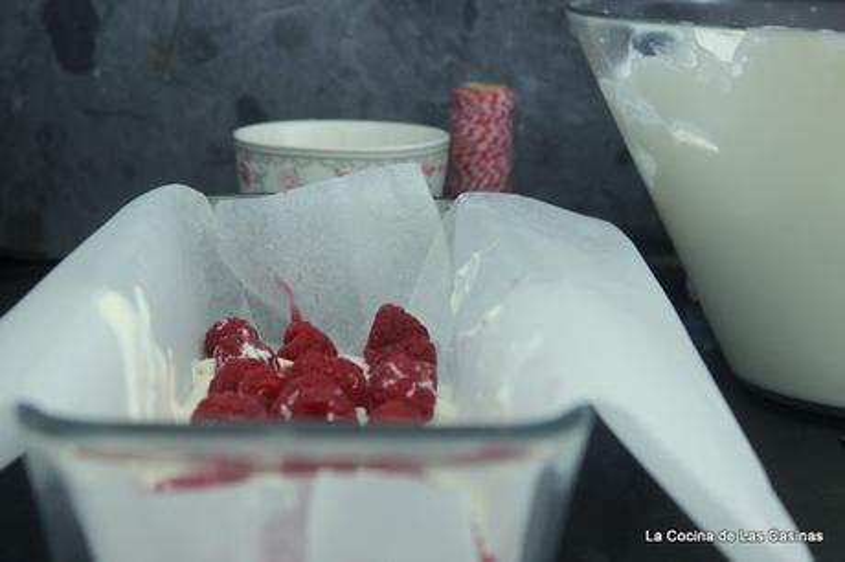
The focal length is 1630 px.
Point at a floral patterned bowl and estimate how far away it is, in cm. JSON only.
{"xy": [333, 151], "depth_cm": 72.2}
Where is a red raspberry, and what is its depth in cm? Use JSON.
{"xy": [313, 399], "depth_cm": 51.7}
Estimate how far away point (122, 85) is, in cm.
83.8
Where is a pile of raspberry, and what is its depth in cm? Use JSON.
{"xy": [320, 373], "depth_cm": 55.7}
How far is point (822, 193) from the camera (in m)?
0.61
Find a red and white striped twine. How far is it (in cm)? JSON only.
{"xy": [480, 138], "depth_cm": 80.1}
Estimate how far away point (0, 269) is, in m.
0.85
